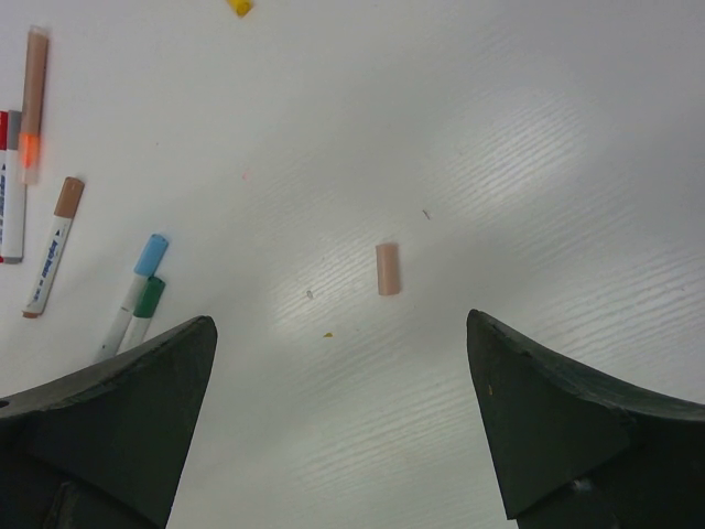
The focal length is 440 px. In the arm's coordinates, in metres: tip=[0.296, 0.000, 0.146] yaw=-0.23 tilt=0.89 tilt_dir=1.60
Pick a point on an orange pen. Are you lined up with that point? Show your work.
Orange pen: pixel (38, 43)
Spot straight below the gripper: (407, 293)
Offset right in the image ≈ -0.276 m
Offset up in the image ≈ 0.188 m
Image right, in the arm's axes = (cos(yaw), sin(yaw)) = (cos(-0.23), sin(-0.23)) = (0.974, -0.228)
Image up, in the arm's axes = (-sin(yaw), cos(yaw)) = (0.228, 0.974)
Move = offset right × image right + offset up × image up = -0.276 × (0.974, -0.228) + 0.188 × (0.228, 0.974) = (-0.226, 0.246) m
New position = tip + move = (0.296, 0.000) + (-0.226, 0.246) = (0.070, 0.246) m
Distance to move = √((-0.226)² + 0.246²) = 0.334 m
Lined up (within 0.02 m)? 0.334 ≥ 0.02, so no
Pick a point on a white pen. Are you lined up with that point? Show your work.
White pen: pixel (155, 248)
Spot straight below the gripper: (407, 293)
Offset right in the image ≈ -0.183 m
Offset up in the image ≈ 0.031 m
Image right, in the arm's axes = (cos(yaw), sin(yaw)) = (cos(-0.23), sin(-0.23)) = (0.974, -0.228)
Image up, in the arm's axes = (-sin(yaw), cos(yaw)) = (0.228, 0.974)
Move = offset right × image right + offset up × image up = -0.183 × (0.974, -0.228) + 0.031 × (0.228, 0.974) = (-0.171, 0.072) m
New position = tip + move = (0.296, 0.000) + (-0.171, 0.072) = (0.125, 0.072) m
Distance to move = √((-0.171)² + 0.072²) = 0.186 m
Lined up (within 0.02 m)? 0.186 ≥ 0.02, so no
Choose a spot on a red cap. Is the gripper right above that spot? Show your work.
Red cap: pixel (3, 115)
Spot straight below the gripper: (407, 293)
Offset right in the image ≈ -0.314 m
Offset up in the image ≈ 0.138 m
Image right, in the arm's axes = (cos(yaw), sin(yaw)) = (cos(-0.23), sin(-0.23)) = (0.974, -0.228)
Image up, in the arm's axes = (-sin(yaw), cos(yaw)) = (0.228, 0.974)
Move = offset right × image right + offset up × image up = -0.314 × (0.974, -0.228) + 0.138 × (0.228, 0.974) = (-0.274, 0.206) m
New position = tip + move = (0.296, 0.000) + (-0.274, 0.206) = (0.022, 0.206) m
Distance to move = √((-0.274)² + 0.206²) = 0.343 m
Lined up (within 0.02 m)? 0.343 ≥ 0.02, so no
